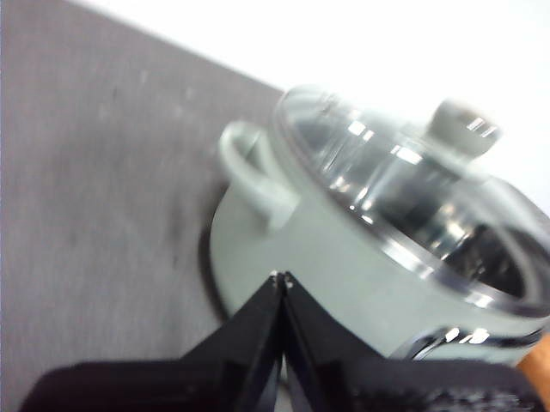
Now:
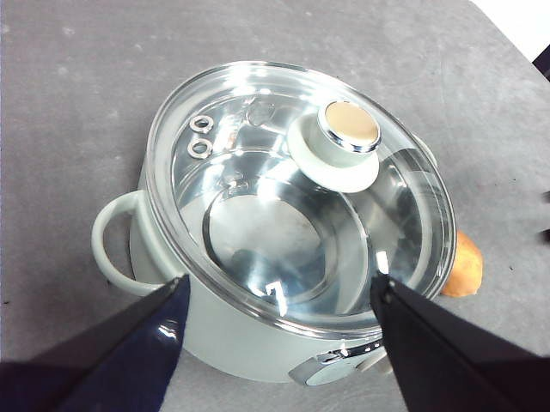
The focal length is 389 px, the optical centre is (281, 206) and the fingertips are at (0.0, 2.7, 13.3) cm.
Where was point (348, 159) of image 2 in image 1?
[470, 142]
